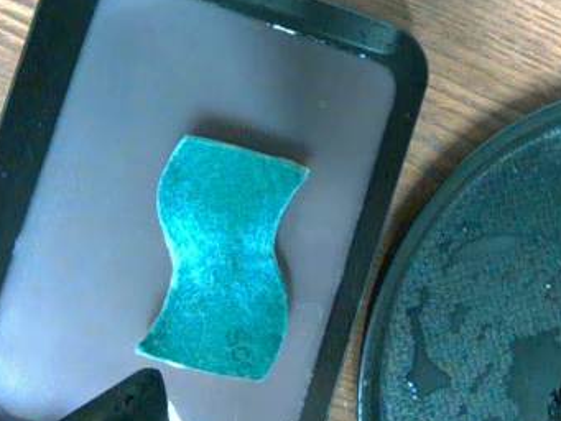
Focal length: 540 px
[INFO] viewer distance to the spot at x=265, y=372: 11 inches.
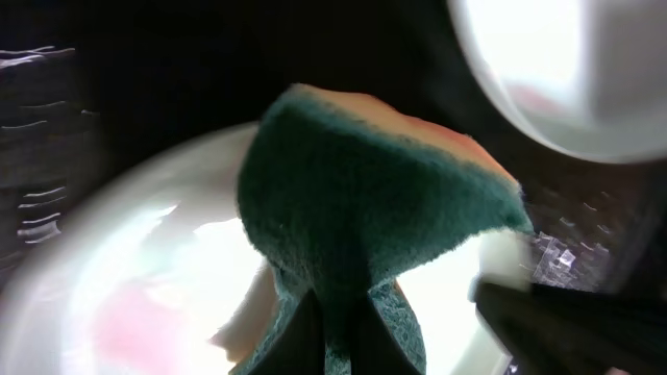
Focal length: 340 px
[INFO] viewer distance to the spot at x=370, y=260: 3 inches.
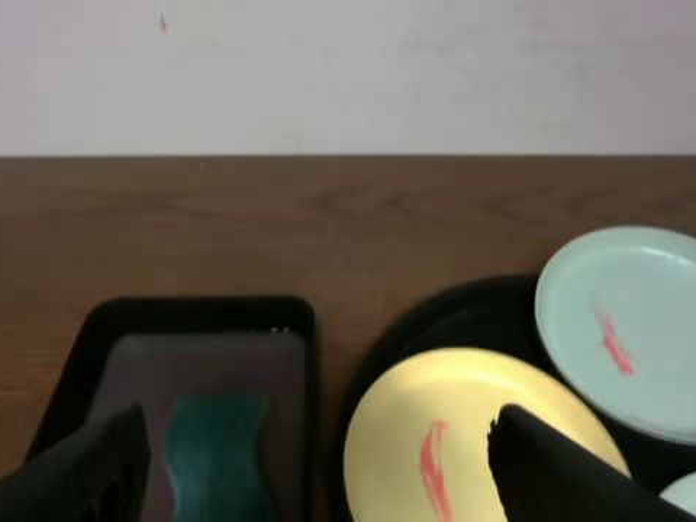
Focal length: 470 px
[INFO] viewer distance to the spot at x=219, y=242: 19 inches.
